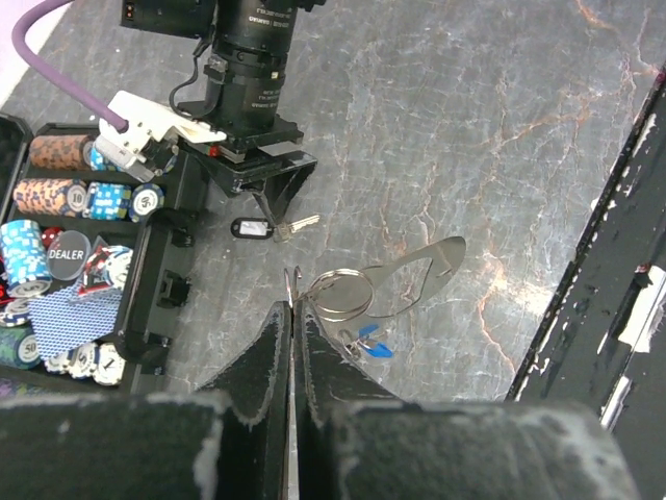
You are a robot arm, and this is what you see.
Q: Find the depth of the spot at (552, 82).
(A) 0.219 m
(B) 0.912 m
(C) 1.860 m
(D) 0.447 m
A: D
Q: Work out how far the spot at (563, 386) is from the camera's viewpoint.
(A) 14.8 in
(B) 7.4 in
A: A
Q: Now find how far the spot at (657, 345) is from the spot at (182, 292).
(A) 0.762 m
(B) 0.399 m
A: B
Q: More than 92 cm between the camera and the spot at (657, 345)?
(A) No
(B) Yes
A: A
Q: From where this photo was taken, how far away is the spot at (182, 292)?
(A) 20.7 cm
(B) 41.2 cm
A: B
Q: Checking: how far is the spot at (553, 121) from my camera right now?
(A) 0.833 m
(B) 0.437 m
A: B
